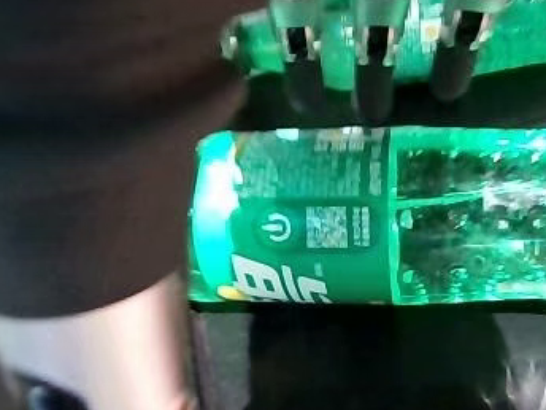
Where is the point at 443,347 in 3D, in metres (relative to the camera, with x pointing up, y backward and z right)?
(-0.052, -0.177, 0.062)

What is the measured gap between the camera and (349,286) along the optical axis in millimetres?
165

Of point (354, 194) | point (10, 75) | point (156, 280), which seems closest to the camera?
point (10, 75)

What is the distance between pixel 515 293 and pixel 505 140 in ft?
0.173

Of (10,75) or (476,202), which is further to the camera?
(476,202)

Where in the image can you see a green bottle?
[454, 210]

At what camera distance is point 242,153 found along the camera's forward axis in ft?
0.553

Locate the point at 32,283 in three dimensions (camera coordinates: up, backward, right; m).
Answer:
(-0.010, -0.065, -0.030)

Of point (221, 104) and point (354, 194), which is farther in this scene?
point (354, 194)

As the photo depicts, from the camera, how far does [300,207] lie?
0.526ft

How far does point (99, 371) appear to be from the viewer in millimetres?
72

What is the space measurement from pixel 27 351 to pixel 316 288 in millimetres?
109

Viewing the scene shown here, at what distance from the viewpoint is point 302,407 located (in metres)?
0.174

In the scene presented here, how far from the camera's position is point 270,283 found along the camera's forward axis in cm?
17.1

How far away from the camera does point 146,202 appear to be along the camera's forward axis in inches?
2.51

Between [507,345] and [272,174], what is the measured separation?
0.103 meters

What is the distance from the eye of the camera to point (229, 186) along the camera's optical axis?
166 millimetres
